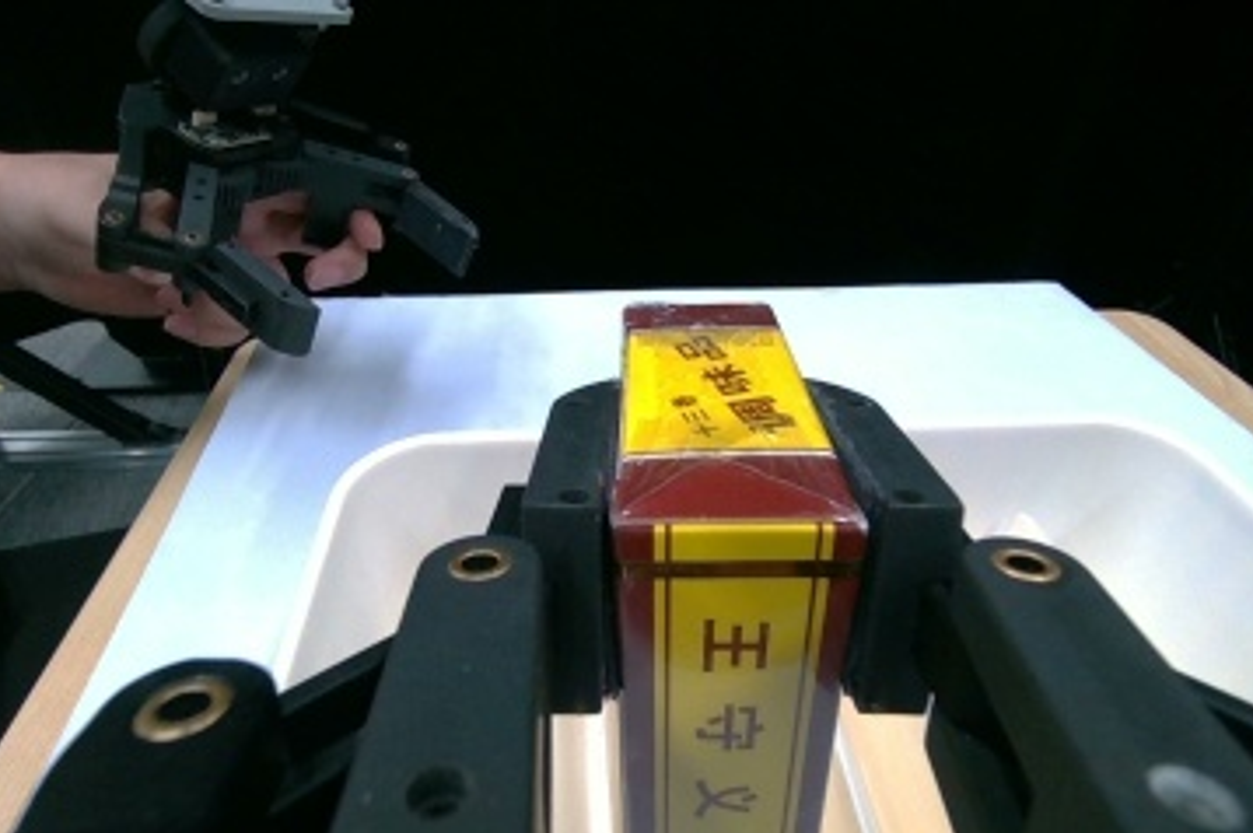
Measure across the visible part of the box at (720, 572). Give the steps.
True span ≈ 2.4 cm
Edges: (617, 572), (859, 572)
Span in the image = 859 - 617 = 242 px
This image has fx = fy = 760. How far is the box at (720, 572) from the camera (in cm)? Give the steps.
Depth = focal length * true span / span in the image = 760 * 2.4 / 242 = 7.5 cm
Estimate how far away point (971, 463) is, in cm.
21.7
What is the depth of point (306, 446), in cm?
34.0
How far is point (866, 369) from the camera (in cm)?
40.3
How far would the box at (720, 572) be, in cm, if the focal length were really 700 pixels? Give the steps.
Depth = focal length * true span / span in the image = 700 * 2.4 / 242 = 6.9 cm
